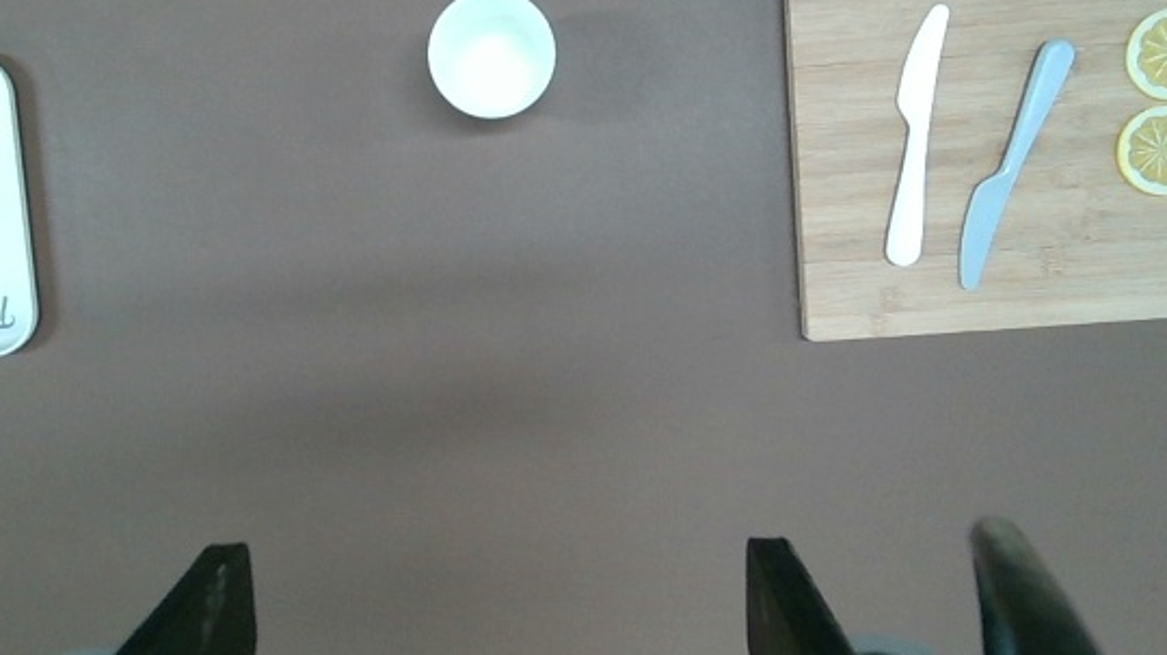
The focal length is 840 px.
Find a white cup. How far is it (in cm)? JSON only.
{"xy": [493, 50], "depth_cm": 54.5}
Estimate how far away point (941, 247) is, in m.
0.560
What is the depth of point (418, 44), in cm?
57.8
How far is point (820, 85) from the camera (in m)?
0.555
